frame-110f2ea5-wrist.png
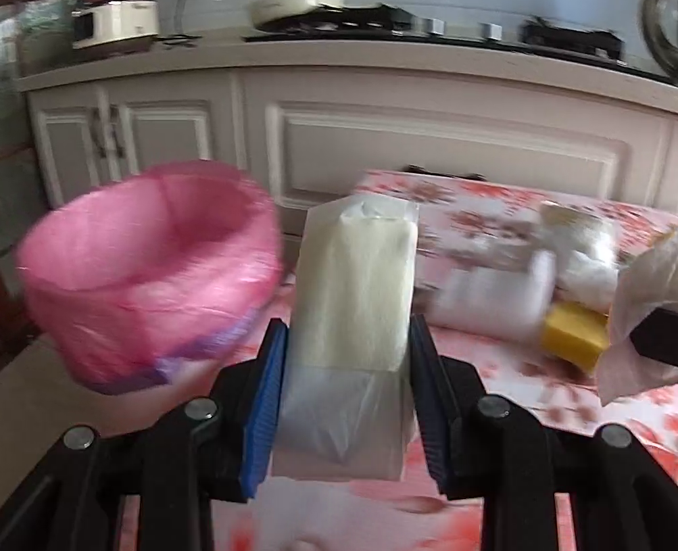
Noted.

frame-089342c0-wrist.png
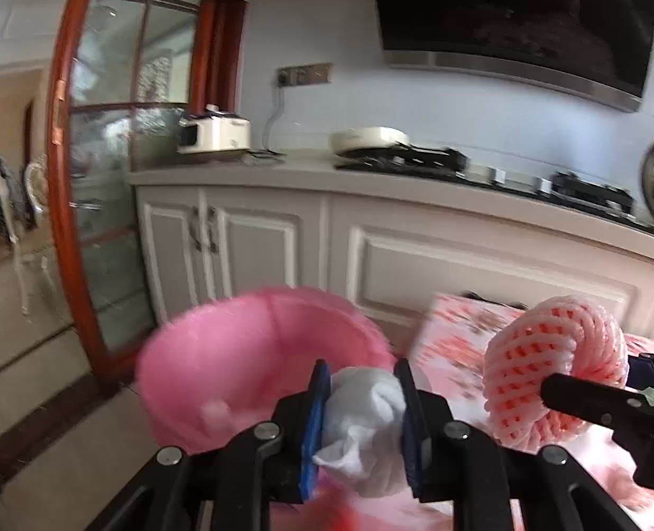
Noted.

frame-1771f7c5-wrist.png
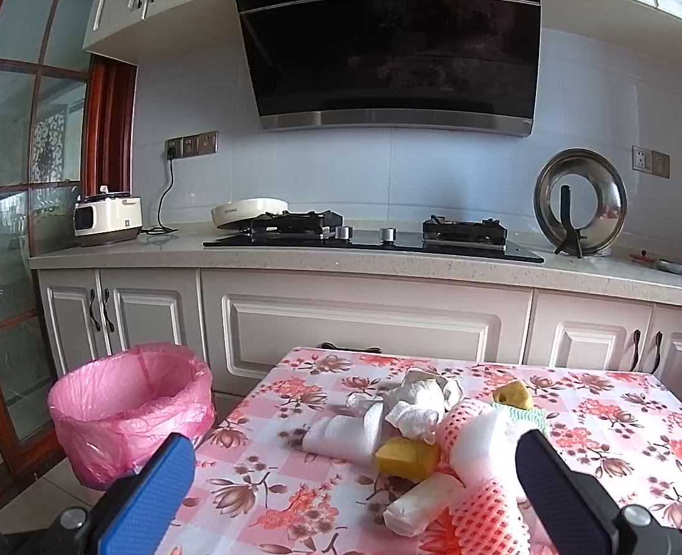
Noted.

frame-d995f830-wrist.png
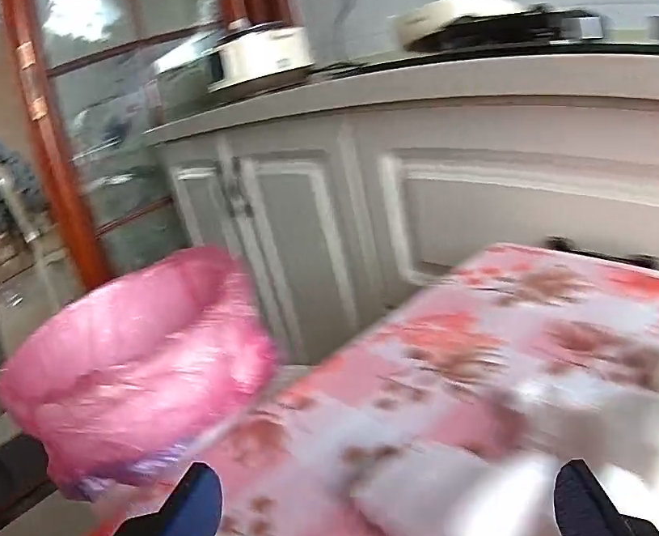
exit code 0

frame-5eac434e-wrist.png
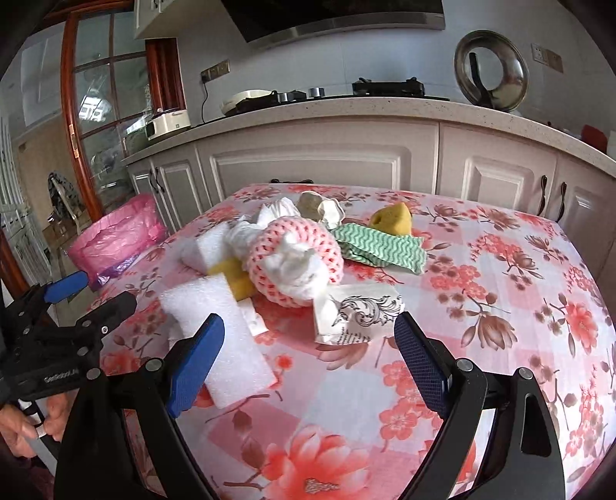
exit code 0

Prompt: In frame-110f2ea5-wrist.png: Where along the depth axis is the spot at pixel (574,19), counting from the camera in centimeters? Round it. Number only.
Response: 83

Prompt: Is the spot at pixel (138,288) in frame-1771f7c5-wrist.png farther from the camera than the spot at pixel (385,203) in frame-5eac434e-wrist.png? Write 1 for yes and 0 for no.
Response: 1

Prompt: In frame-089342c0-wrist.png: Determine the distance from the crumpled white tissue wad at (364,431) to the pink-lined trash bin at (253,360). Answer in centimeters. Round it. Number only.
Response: 35

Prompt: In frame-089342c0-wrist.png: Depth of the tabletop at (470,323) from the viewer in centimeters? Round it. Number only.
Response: 48

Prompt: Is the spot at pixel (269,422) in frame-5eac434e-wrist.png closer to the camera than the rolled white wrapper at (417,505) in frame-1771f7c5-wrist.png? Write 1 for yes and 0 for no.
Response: 1

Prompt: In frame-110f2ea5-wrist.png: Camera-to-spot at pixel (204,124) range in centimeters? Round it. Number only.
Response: 74

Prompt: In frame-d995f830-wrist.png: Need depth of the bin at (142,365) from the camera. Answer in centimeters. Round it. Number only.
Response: 30

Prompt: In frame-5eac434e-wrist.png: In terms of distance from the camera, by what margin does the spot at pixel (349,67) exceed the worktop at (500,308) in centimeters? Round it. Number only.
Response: 61

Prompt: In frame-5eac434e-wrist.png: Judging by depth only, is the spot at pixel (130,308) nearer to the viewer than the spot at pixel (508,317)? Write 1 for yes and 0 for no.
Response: 1

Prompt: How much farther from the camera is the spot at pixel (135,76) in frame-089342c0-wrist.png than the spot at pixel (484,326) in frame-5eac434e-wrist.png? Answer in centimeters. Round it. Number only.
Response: 81

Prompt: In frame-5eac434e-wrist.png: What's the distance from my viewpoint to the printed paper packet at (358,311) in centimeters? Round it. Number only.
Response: 16

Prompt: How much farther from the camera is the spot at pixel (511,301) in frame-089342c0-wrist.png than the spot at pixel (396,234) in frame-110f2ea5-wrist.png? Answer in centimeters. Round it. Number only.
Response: 43

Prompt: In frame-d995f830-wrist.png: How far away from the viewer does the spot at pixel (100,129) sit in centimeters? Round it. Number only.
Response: 132

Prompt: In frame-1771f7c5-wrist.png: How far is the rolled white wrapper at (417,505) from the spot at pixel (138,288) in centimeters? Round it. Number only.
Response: 89

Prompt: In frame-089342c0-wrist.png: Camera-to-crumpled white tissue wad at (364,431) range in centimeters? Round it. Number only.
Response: 9

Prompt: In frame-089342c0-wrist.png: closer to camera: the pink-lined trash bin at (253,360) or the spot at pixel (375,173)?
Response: pink-lined trash bin at (253,360)

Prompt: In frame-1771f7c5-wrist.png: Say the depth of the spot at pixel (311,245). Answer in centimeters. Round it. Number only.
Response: 85

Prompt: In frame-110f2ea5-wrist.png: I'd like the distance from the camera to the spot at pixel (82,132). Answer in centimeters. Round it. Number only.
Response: 85

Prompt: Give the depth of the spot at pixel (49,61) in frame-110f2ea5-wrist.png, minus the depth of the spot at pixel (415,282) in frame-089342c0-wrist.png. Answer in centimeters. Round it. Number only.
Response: 40

